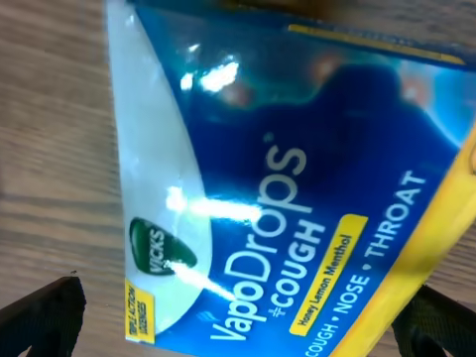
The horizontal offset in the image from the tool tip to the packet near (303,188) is 1.5 centimetres to the right.
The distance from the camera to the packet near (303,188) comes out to 6.8 centimetres.
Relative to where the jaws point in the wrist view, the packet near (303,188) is 4.1 centimetres up.
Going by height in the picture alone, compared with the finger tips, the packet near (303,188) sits higher.
